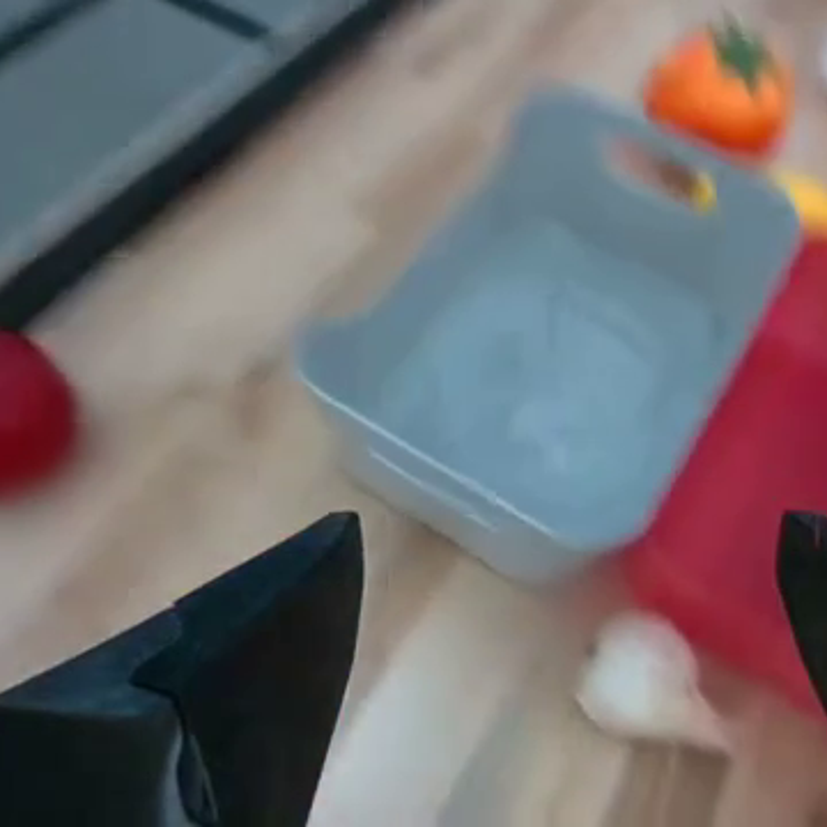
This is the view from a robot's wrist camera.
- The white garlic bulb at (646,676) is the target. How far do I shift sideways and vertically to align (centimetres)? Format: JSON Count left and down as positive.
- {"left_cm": -3.9, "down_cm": 11.6}
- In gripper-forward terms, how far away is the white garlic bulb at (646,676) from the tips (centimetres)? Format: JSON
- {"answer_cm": 11.6}
